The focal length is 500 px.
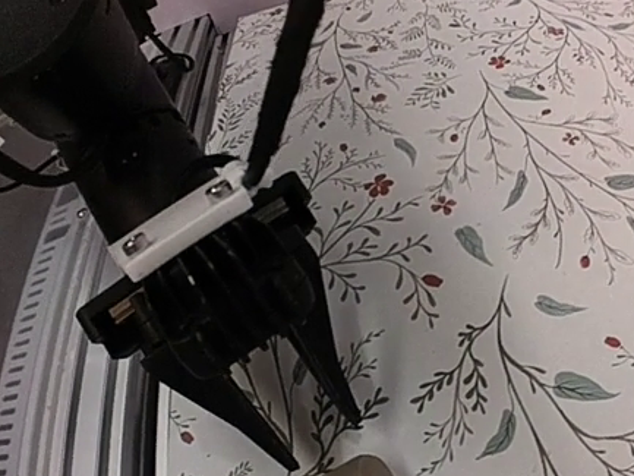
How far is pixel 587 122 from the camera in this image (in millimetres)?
304

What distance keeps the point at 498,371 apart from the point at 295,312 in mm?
109

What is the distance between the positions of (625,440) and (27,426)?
0.347 metres

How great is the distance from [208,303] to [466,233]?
0.540 feet

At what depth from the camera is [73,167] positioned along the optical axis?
19.4 cm

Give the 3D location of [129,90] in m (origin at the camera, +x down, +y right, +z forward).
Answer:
(-0.055, -0.071, 0.174)

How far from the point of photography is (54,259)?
1.225 ft

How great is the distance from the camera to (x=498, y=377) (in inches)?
8.53

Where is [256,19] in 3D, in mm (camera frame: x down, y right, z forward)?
(-258, -75, 554)

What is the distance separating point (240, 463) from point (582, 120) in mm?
305

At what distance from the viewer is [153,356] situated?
169 mm

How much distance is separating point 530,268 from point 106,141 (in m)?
0.214

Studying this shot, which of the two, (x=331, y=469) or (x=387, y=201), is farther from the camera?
(x=387, y=201)

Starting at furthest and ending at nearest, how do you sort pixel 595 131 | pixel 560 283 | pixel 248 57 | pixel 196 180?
pixel 248 57 > pixel 595 131 > pixel 560 283 > pixel 196 180

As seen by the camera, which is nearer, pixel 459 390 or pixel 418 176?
pixel 459 390

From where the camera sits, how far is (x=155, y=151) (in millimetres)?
190

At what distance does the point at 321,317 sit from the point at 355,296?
0.269 ft

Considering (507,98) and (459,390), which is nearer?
(459,390)

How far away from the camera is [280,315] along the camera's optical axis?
17.2cm

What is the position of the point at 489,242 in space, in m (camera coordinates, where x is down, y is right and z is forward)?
(0.002, 0.095, 0.266)

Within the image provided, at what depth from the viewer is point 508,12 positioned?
1.389 feet

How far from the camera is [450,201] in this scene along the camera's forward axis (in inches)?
11.53

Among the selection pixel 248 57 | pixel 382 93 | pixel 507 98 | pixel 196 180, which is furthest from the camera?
pixel 248 57
